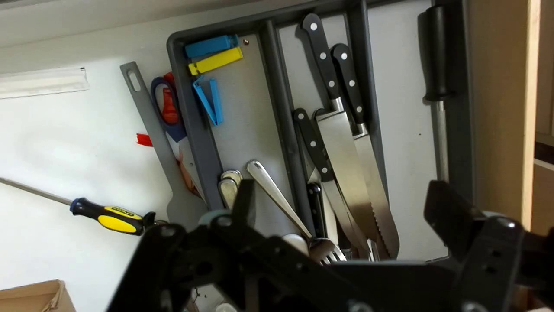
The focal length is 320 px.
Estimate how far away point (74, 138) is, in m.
0.405
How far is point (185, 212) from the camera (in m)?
0.431
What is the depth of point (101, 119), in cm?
40.0
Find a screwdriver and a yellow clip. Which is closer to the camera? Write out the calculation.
Screwdriver: at (120, 220), depth ≈ 41.3 cm
Yellow clip: at (230, 55), depth ≈ 37.2 cm
Depths: 37.2 < 41.3
Answer: yellow clip
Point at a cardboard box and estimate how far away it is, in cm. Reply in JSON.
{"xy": [41, 297], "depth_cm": 45.2}
